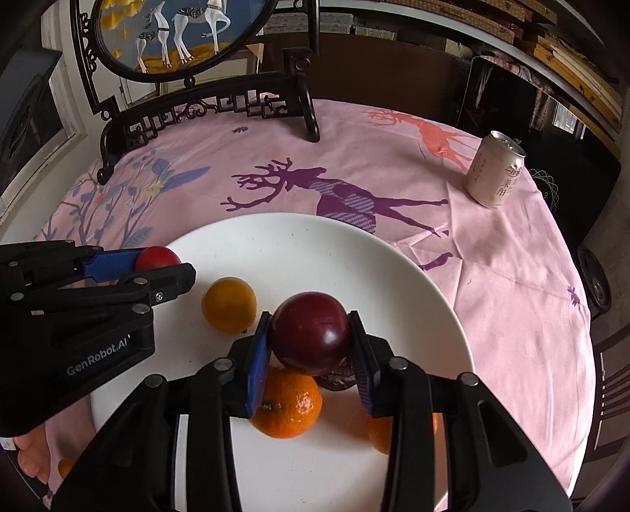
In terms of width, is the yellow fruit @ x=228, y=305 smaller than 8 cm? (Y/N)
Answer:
Y.
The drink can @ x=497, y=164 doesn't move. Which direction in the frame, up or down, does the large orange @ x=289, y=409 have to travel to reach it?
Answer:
up
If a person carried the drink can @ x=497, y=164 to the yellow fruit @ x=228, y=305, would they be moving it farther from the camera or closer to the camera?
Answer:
closer
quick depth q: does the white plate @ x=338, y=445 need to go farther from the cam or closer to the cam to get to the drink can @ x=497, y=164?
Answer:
farther
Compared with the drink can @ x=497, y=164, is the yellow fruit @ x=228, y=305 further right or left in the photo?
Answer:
left
